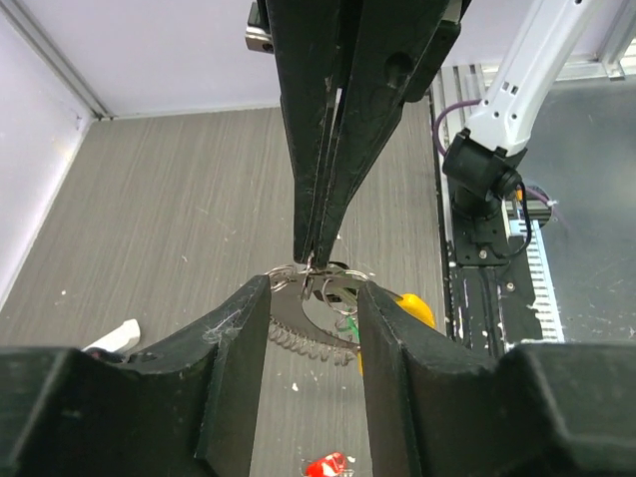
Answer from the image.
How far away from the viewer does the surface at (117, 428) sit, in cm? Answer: Roughly 4.2 cm from the viewpoint.
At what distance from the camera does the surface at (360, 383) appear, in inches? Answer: It's 19.1 in away.
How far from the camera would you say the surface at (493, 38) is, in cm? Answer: The depth is 67.5 cm.
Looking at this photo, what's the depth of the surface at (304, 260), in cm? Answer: Somewhere near 15.1 cm.
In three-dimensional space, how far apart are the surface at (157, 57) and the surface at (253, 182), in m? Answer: Somewhere around 0.328 m.
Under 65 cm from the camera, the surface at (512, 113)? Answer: Yes
